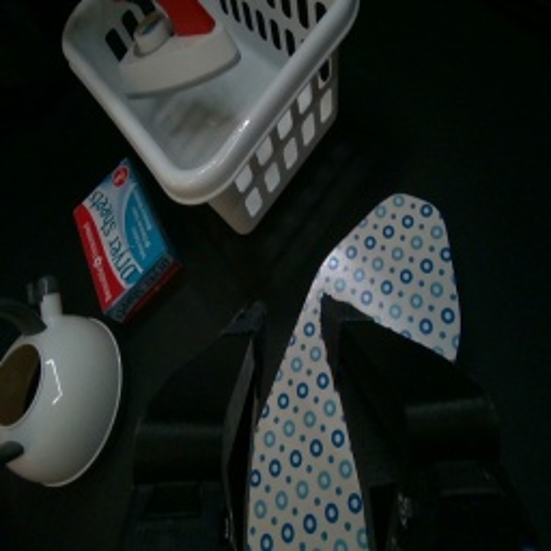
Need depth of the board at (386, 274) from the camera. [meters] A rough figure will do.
Looks like 0.26 meters.
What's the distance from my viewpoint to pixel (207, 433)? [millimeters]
That's 72 millimeters.
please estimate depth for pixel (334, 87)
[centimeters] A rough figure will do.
33 centimeters, roughly.
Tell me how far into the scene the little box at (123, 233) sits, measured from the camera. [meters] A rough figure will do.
I'd estimate 0.37 meters.
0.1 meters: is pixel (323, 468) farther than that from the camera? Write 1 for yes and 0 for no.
1
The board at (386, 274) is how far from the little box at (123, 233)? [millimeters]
Roughly 275 millimeters in a straight line.
